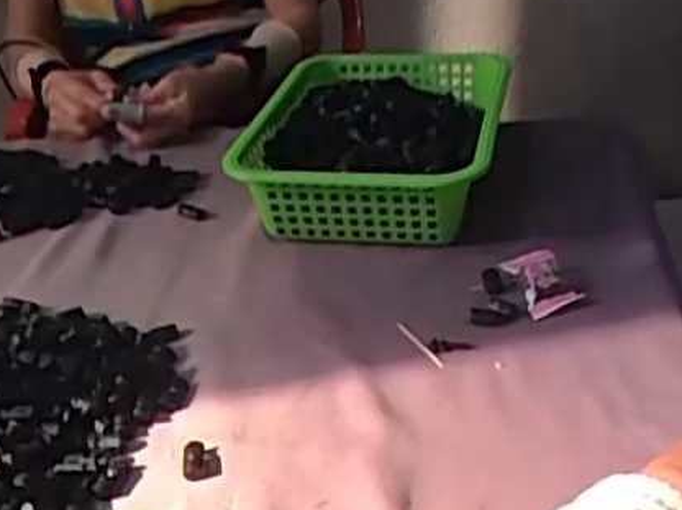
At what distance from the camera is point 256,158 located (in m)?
0.81

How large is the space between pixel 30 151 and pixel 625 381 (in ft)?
2.26

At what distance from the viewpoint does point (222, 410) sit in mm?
604

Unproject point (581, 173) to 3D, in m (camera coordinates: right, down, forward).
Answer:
(0.232, -0.079, 0.885)

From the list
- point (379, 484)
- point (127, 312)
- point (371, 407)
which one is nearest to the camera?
point (379, 484)

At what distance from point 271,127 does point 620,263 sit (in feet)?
1.08

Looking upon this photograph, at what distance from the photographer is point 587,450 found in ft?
1.82

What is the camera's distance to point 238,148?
783 mm

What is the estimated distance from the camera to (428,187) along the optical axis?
719mm

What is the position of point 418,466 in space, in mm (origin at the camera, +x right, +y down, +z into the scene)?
(47, 127, 548)

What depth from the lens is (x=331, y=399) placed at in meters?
0.61

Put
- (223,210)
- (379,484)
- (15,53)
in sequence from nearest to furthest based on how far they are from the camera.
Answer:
1. (379,484)
2. (223,210)
3. (15,53)

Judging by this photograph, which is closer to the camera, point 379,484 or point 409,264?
point 379,484

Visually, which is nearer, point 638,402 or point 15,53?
point 638,402

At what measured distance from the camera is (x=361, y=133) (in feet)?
2.72

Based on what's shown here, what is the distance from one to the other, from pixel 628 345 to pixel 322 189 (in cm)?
26.9

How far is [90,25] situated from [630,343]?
81.4 cm

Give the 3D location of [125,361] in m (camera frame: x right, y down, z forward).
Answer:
(-0.146, 0.072, 0.625)

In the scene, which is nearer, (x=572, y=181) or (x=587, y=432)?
(x=587, y=432)

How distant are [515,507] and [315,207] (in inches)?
13.08

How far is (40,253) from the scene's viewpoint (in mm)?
826

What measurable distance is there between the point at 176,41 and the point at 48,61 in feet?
0.53

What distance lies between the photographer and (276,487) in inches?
21.52
